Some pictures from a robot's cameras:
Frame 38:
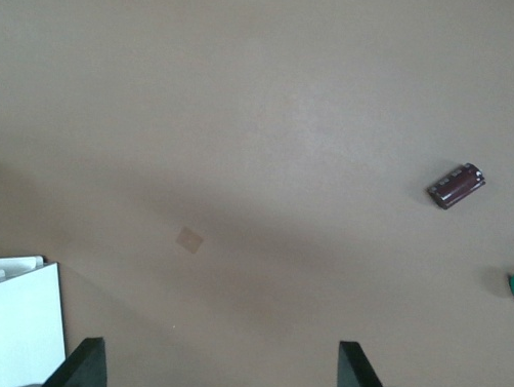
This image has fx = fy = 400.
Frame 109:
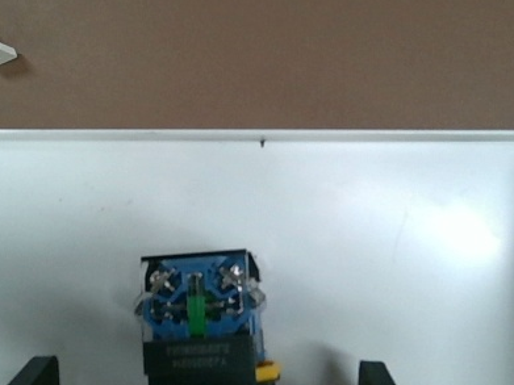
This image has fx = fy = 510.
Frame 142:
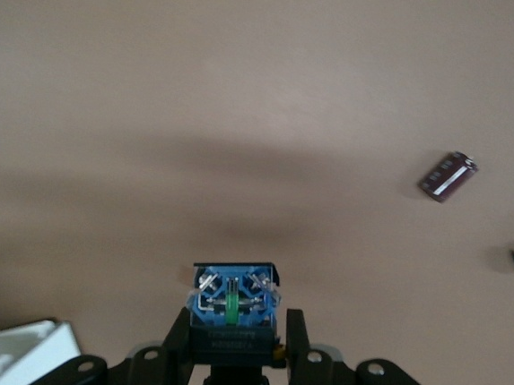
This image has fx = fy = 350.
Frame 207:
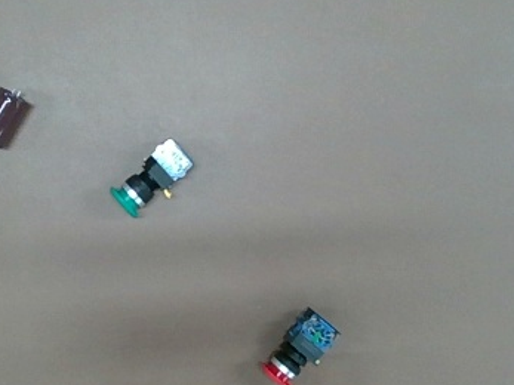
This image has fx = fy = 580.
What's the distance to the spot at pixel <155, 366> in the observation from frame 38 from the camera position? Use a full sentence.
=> Seen from the camera, the spot at pixel <155, 366> in the observation from frame 38 lies at a depth of 51.2 centimeters.
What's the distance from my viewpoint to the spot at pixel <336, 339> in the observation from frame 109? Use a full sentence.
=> Along the camera's viewing axis, the spot at pixel <336, 339> in the observation from frame 109 is 17.6 centimeters out.
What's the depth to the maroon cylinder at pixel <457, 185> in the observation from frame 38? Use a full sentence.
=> By my estimate, the maroon cylinder at pixel <457, 185> in the observation from frame 38 is 43.7 centimeters from the camera.
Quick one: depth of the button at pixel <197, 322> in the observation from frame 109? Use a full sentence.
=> The button at pixel <197, 322> in the observation from frame 109 is at a depth of 15.2 centimeters.
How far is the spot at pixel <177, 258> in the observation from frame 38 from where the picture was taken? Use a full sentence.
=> The photo places the spot at pixel <177, 258> in the observation from frame 38 at a depth of 49.8 centimeters.
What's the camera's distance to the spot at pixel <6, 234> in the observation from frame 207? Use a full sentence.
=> The range from the camera to the spot at pixel <6, 234> in the observation from frame 207 is 53.6 centimeters.
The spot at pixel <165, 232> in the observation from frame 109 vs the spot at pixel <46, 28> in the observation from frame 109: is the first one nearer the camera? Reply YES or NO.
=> YES
